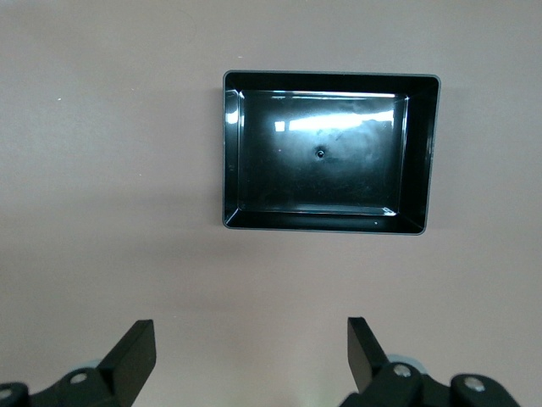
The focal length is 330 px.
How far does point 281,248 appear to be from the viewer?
2.052 feet

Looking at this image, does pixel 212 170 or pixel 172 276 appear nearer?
pixel 212 170

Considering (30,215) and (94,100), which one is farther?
(30,215)

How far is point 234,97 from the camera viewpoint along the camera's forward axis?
562 millimetres

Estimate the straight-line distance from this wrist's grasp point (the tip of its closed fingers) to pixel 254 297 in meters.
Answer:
0.50

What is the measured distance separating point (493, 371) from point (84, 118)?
3.056 ft

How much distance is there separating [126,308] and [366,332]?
2.117 ft

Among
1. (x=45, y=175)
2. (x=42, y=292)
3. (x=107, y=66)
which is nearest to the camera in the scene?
(x=107, y=66)

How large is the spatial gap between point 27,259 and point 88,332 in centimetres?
19.1

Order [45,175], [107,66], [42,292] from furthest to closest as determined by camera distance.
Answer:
[42,292], [45,175], [107,66]

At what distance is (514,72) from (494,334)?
488 mm

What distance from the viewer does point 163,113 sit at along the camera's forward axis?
58.9 centimetres

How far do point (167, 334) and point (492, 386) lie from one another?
2.208 ft

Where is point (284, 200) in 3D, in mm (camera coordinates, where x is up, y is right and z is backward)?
(8, 22, -611)

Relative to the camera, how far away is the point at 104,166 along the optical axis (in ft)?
2.00

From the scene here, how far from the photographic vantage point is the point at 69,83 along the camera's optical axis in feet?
1.92

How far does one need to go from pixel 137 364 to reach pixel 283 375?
619mm

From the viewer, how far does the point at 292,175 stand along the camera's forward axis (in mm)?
602

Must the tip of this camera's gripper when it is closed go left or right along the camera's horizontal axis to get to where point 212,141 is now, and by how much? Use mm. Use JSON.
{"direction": "left", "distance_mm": 99}

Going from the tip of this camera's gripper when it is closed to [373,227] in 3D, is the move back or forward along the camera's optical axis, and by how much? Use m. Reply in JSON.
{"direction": "forward", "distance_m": 0.385}

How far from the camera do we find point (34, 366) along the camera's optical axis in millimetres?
692

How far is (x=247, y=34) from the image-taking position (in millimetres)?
561

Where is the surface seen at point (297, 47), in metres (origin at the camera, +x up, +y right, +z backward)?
(0.272, 0.042, -0.562)

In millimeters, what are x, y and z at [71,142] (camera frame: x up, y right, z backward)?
(115, -374, -604)

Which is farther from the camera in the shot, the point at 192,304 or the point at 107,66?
the point at 192,304

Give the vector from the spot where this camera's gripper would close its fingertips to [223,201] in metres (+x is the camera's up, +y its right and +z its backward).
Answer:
(0.065, -0.070, -0.369)

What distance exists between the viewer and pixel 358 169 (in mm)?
596
